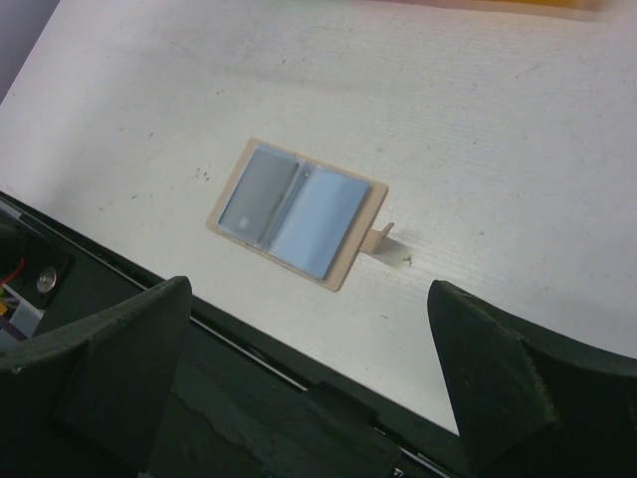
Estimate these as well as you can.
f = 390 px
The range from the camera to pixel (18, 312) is 46.7 cm.
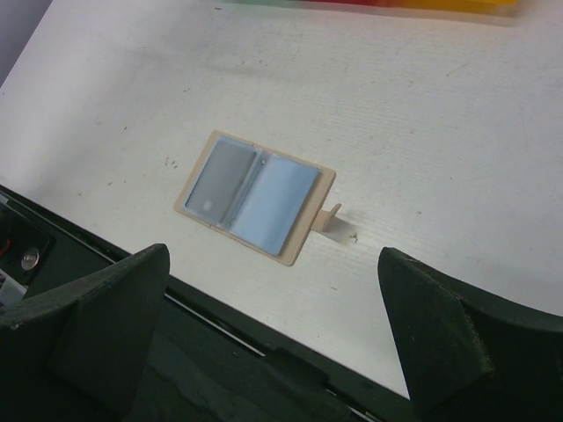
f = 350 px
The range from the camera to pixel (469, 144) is 30.8 cm.
